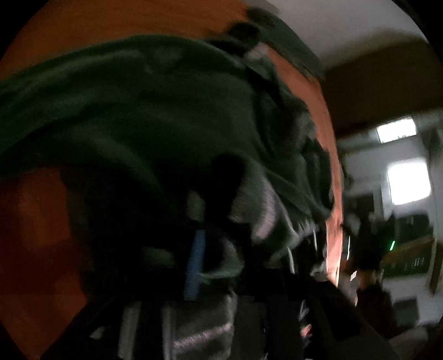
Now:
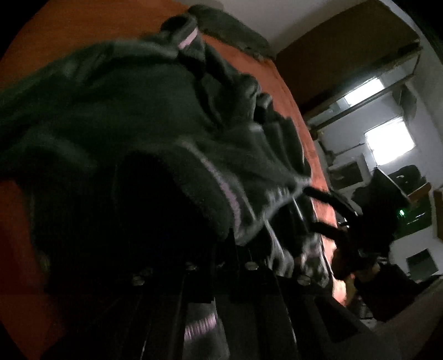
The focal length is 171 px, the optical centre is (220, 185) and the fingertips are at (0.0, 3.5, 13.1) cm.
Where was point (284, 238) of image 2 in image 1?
[298, 264]
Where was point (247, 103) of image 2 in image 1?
[297, 133]
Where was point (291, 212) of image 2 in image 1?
[309, 242]
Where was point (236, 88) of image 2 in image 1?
[291, 115]
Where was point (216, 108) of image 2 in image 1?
[270, 132]
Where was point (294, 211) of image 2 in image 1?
[312, 241]
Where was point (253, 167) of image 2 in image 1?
[293, 199]
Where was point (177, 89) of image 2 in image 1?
[238, 105]
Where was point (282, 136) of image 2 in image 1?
[318, 168]
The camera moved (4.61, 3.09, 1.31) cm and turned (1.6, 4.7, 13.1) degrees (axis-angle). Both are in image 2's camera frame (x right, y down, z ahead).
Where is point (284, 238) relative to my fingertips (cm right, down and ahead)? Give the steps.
Same point in image 1: (298, 264)
Lens distortion: too large to triangulate
Estimated depth ~ 28.2 cm
Right of the camera ~ 11.5 cm
Down from the camera ~ 9.5 cm
From the fingertips = (right, down, depth) - fingertips = (11.5, 9.5, 28.2) - (0.0, 3.5, 13.1) = (11.5, 6.0, 15.1) cm
Would the fingertips close on that exact spot? no
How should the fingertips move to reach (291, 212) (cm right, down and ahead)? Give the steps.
Same point in image 1: (309, 242)
Lens distortion: too large to triangulate
Estimated depth ~ 29.2 cm
Right of the camera ~ 13.0 cm
Down from the camera ~ 5.0 cm
From the fingertips = (right, down, depth) - fingertips = (13.0, 5.0, 29.2) - (0.0, 3.5, 13.1) = (13.0, 1.5, 16.1) cm
Would the fingertips close on that exact spot? no
